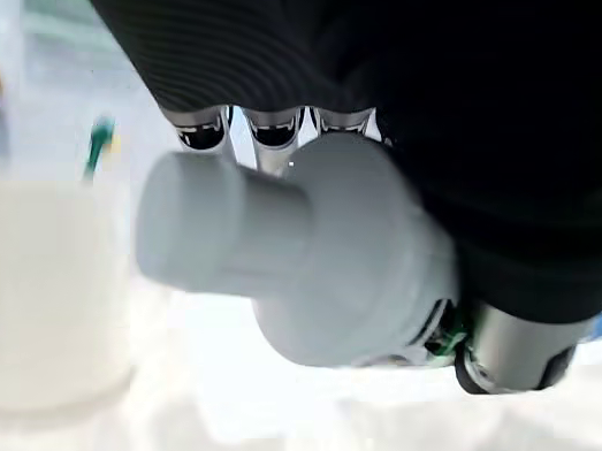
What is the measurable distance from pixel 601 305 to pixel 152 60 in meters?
0.106

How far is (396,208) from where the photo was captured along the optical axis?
0.240 feet

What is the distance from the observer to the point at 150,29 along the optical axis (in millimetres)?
67

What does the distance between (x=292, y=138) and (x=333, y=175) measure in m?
0.055

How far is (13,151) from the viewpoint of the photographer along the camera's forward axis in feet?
1.544

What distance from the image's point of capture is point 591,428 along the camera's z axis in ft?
0.701

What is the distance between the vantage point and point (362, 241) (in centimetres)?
7.5

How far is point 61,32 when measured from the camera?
485 mm

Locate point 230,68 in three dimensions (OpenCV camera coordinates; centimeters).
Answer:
(-1.4, -3.1, 7.4)

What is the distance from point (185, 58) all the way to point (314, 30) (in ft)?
0.096

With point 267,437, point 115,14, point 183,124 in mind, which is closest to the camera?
point 115,14

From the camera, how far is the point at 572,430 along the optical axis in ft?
0.695

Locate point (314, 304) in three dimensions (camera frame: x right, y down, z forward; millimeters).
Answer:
(3, 18, 79)

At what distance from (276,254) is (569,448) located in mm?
244

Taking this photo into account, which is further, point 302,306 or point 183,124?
point 183,124

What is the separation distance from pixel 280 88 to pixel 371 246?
3.8 centimetres

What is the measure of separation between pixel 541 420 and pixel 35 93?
619mm

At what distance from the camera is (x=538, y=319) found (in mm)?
74

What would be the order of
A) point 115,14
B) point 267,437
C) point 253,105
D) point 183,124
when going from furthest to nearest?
point 267,437 > point 183,124 > point 253,105 > point 115,14

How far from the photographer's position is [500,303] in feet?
0.255

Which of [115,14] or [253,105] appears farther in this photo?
[253,105]

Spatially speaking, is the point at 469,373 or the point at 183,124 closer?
the point at 469,373

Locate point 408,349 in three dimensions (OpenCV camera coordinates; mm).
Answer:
(27, 31, 86)
